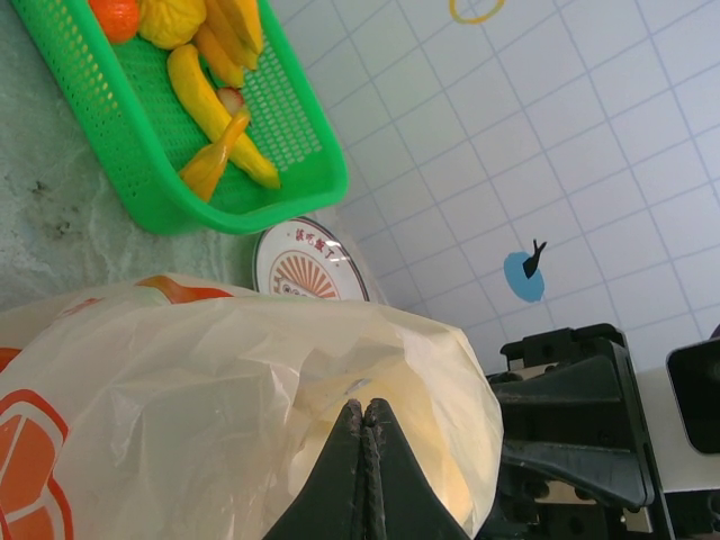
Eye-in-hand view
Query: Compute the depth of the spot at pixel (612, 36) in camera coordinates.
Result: about 53.1 cm
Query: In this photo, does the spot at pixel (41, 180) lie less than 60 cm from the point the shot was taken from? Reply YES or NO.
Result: YES
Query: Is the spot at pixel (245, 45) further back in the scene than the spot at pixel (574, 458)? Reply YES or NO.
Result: YES
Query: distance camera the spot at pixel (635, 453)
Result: about 17.1 cm
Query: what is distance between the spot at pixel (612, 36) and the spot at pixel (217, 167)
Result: about 51.3 cm
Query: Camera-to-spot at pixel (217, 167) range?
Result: about 30.4 cm
